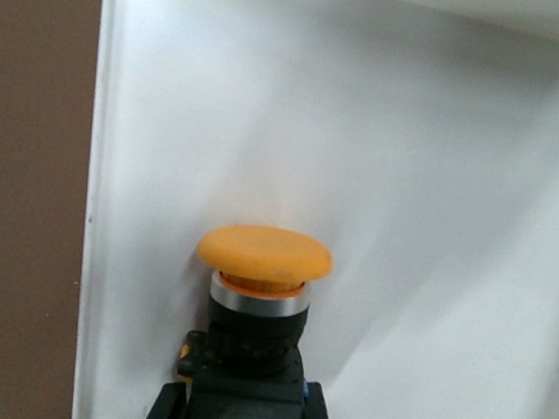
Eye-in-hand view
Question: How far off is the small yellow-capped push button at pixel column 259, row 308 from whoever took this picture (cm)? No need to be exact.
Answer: 13 centimeters

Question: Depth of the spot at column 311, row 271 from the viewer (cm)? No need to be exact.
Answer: 13 centimeters

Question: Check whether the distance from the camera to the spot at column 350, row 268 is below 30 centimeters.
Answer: Yes

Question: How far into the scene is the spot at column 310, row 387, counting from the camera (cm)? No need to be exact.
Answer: 15 centimeters

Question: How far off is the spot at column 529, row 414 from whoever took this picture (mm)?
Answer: 191 millimeters

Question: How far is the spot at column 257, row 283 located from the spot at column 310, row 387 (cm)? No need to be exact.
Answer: 4 centimeters

